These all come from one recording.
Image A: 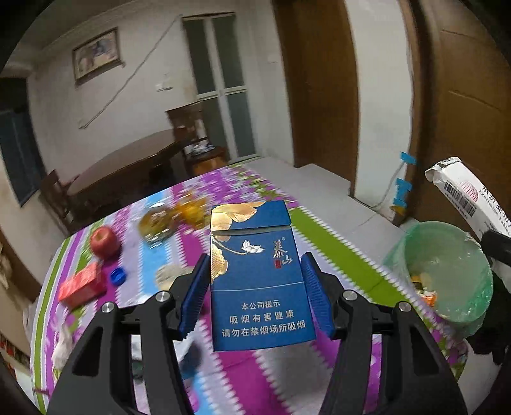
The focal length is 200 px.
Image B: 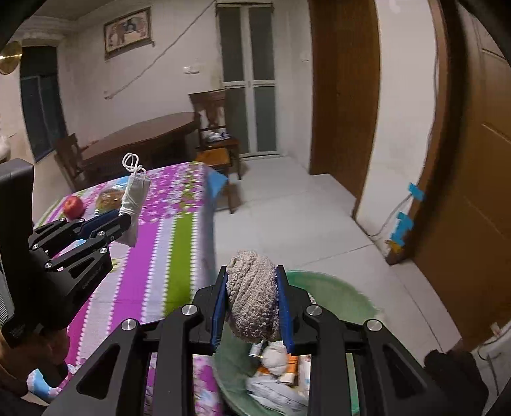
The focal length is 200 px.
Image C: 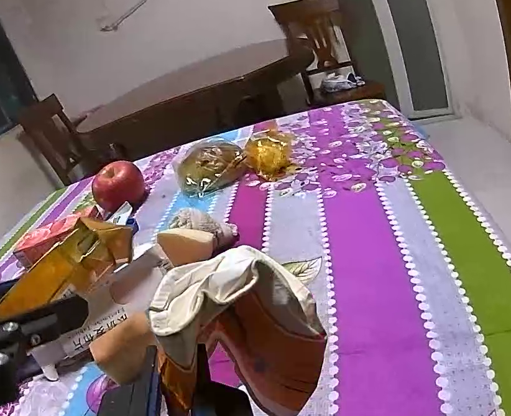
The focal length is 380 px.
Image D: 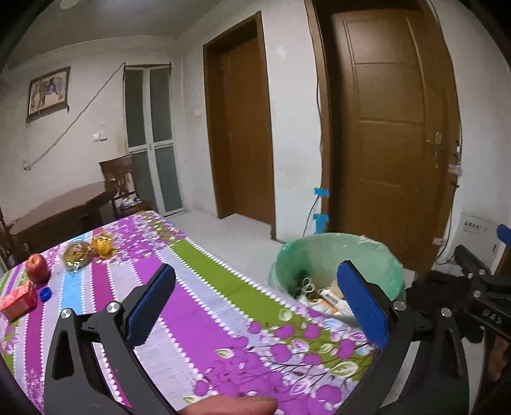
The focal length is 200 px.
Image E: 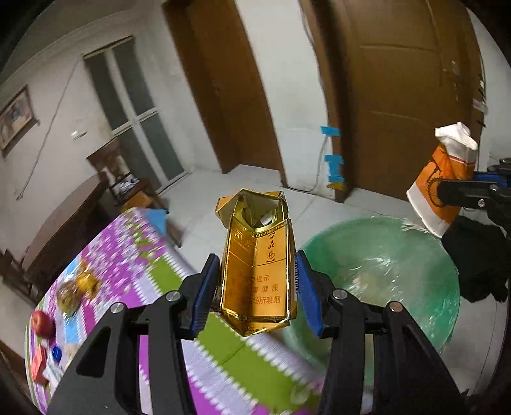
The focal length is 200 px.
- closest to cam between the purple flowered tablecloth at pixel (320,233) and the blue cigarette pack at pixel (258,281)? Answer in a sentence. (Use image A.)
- Between the purple flowered tablecloth at pixel (320,233) and the blue cigarette pack at pixel (258,281), the one that comes first in depth is the blue cigarette pack.
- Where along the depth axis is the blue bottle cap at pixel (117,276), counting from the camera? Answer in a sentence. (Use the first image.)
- The blue bottle cap at pixel (117,276) lies at roughly 29.7 cm from the camera.
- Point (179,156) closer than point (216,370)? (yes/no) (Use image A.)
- no
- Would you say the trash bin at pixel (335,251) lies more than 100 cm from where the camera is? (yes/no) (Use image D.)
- no
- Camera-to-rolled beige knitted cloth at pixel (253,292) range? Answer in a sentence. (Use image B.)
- The distance between the camera and the rolled beige knitted cloth at pixel (253,292) comes out to 9.9 cm.
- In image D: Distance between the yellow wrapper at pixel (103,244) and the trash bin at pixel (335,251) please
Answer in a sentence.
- distance from the yellow wrapper at pixel (103,244) to the trash bin at pixel (335,251) is roughly 56.7 cm
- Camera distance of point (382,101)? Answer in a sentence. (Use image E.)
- Seen from the camera, point (382,101) lies at a depth of 88.9 cm.
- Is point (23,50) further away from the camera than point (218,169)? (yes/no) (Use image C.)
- yes
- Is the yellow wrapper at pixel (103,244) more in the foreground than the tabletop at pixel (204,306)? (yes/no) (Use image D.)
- no
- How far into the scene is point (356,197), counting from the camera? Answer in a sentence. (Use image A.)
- The estimated depth of point (356,197) from the camera is 160.2 cm.
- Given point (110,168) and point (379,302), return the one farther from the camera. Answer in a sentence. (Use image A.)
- Comparing point (379,302) and point (110,168), the more distant object is point (110,168).
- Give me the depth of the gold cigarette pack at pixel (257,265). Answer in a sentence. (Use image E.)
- In camera coordinates, the gold cigarette pack at pixel (257,265) has a depth of 11.5 cm.
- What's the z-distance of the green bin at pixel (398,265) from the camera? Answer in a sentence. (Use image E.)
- The green bin at pixel (398,265) appears at a camera distance of 26.9 cm.
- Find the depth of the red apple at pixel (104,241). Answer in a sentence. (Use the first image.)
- The red apple at pixel (104,241) appears at a camera distance of 32.4 cm.
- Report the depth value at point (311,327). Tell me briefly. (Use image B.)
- The camera sees point (311,327) at a depth of 6.7 cm.
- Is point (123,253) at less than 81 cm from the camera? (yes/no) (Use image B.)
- yes
